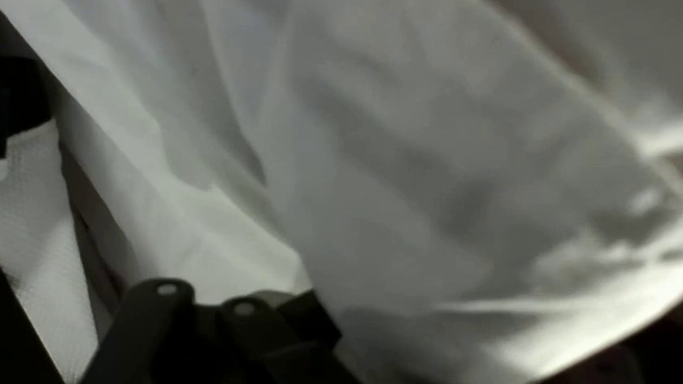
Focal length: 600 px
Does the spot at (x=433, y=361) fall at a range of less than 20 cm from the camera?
Yes.

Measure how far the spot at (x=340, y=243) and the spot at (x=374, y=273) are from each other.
0.9 cm.

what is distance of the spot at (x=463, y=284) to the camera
10.7 cm.

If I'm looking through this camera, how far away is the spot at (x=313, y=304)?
12.1 cm.

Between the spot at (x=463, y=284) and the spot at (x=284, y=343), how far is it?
3.4 cm.

